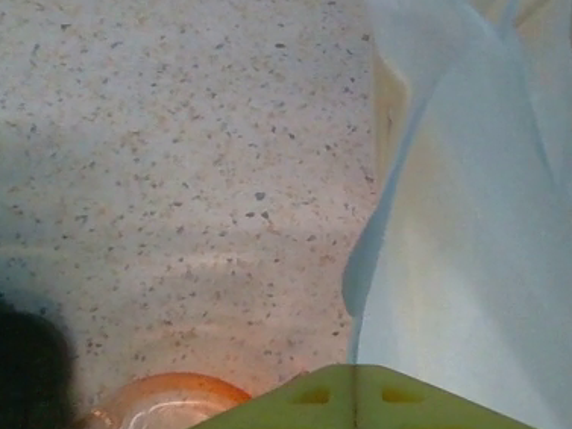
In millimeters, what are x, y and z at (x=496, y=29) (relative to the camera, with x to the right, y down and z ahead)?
(88, -78, 237)

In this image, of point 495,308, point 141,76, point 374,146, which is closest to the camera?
point 495,308

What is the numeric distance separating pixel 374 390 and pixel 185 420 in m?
0.19

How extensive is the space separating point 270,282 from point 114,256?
7.3 cm

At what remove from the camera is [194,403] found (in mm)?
254

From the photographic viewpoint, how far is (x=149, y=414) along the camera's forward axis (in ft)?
0.85

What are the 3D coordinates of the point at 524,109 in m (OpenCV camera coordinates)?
(0.094, -0.041, 0.225)

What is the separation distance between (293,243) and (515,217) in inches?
3.60

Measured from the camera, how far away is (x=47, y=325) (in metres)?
0.28

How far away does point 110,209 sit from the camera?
277 mm

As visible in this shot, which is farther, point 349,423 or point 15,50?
point 15,50

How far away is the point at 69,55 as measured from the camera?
29.5 cm

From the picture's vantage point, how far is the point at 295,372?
24.7cm

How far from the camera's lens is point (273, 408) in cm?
7.7

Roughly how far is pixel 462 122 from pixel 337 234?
2.73 inches

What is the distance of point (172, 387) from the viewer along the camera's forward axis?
0.26m

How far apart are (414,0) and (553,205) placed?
107mm

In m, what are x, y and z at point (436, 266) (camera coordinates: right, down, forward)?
(0.054, 0.019, 0.212)

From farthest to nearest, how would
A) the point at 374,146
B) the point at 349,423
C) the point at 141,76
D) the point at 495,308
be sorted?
the point at 141,76 > the point at 374,146 > the point at 495,308 > the point at 349,423

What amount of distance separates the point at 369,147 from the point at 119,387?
147 millimetres

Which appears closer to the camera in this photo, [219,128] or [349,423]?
[349,423]

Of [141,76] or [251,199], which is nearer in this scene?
[251,199]

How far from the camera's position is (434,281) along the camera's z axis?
21.1 cm
